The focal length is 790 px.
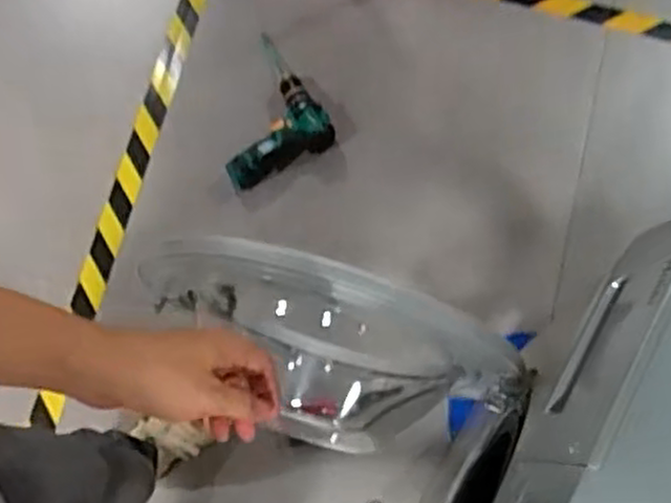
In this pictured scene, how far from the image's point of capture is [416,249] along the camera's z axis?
133.3 cm

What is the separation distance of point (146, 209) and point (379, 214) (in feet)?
1.336

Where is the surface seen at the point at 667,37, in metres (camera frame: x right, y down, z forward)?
(0.639, -0.412, 1.512)

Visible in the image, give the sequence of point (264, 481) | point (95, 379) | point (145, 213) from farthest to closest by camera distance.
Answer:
1. point (145, 213)
2. point (264, 481)
3. point (95, 379)

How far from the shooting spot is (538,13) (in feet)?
5.012

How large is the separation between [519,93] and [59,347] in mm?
1204

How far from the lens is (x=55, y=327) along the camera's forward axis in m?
0.436

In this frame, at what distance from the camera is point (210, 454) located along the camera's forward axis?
1276 millimetres

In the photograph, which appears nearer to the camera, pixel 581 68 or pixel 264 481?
pixel 264 481

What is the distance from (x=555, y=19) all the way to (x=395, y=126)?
15.25 inches

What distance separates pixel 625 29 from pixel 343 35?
542mm

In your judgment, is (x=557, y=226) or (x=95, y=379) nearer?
(x=95, y=379)

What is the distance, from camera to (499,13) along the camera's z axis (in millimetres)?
1533

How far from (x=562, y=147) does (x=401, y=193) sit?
1.074 feet

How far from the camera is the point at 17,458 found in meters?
0.576

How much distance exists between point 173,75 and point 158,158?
6.08 inches

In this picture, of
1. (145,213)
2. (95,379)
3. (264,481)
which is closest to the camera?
(95,379)

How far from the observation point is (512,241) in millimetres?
1352

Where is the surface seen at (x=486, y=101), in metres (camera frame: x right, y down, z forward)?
(0.281, -0.276, 1.460)

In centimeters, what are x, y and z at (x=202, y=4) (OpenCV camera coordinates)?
(-24.6, -46.0, 152.9)

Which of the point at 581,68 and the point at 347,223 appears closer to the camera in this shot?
the point at 347,223

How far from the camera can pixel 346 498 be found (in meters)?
1.243

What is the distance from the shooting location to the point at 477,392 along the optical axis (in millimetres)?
917
